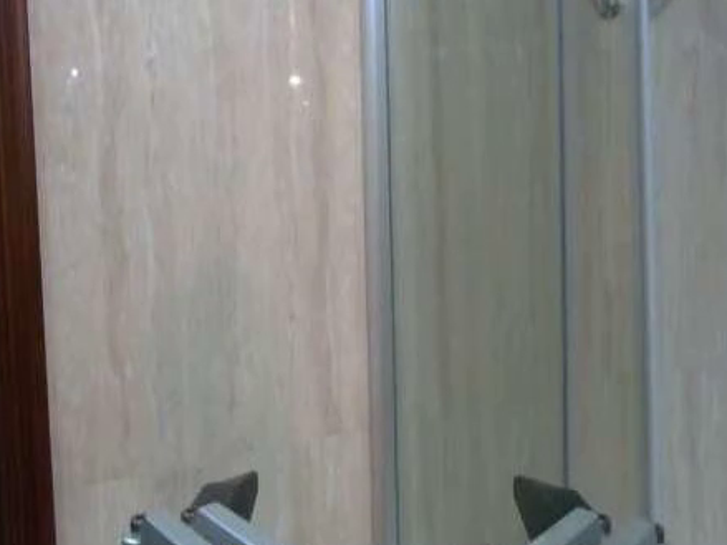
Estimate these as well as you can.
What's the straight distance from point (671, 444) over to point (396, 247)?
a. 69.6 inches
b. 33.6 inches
b. 33.6 inches
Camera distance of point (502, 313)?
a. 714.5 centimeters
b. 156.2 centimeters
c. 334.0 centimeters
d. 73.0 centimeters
d. 73.0 centimeters
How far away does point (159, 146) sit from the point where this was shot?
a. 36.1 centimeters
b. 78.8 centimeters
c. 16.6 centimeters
b. 78.8 centimeters
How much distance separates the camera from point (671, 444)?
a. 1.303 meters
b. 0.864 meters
a. 1.303 meters
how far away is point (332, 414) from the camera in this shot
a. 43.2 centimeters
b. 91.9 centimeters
b. 91.9 centimeters
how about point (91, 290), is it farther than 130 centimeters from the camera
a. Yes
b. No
b. No
